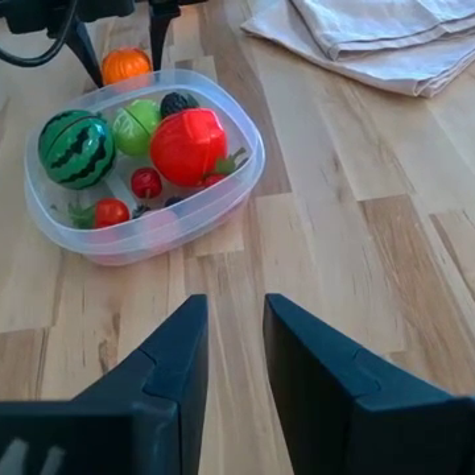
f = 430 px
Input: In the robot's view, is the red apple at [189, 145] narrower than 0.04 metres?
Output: no
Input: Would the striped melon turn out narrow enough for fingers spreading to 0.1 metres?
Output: yes
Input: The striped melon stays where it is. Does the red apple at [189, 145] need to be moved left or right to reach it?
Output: left
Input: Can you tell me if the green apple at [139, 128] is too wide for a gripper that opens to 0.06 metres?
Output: no
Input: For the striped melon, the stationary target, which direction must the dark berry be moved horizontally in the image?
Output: left
